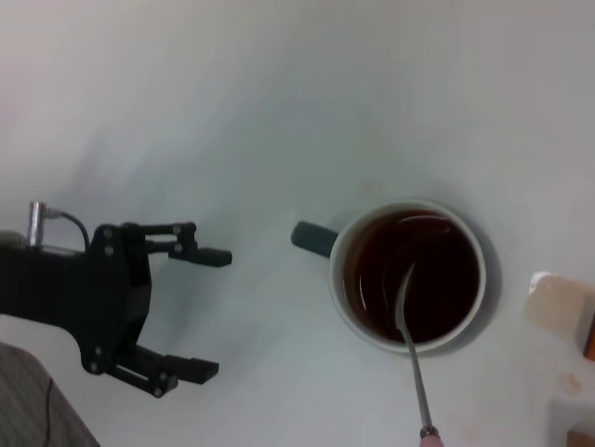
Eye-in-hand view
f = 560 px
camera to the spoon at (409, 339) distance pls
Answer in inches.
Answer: approx. 13.6 in
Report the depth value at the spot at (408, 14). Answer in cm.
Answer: approx. 39.3 cm
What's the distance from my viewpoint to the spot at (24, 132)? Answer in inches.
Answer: approx. 19.3 in
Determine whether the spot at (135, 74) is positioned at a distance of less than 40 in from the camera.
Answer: yep
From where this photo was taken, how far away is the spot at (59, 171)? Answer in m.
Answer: approx. 0.473 m
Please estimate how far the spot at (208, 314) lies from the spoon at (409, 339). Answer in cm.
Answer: approx. 15.0 cm
